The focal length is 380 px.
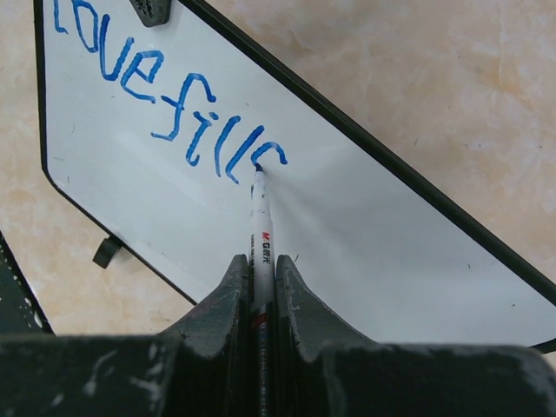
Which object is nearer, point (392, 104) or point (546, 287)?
point (546, 287)

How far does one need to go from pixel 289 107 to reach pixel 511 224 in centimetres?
27.2

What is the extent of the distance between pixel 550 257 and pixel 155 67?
356 millimetres

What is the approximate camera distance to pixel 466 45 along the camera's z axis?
0.33m

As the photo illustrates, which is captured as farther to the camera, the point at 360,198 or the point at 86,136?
the point at 86,136

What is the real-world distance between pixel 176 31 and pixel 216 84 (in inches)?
1.08

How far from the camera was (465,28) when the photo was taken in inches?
12.88

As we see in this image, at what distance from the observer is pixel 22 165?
323 mm

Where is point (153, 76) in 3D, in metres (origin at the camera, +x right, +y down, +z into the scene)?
(-0.061, -0.064, 0.183)

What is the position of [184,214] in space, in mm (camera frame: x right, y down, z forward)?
(-59, 4, 239)

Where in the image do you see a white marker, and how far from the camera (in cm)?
[261, 235], 14.9 cm

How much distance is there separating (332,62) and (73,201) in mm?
247

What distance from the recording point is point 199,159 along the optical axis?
0.664 ft

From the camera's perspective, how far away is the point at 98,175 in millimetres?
261

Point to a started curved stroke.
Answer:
(282,151)

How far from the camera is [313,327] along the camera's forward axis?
0.08m

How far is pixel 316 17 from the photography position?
12.80 inches

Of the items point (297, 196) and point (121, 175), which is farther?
point (121, 175)

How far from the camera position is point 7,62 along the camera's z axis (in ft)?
1.05
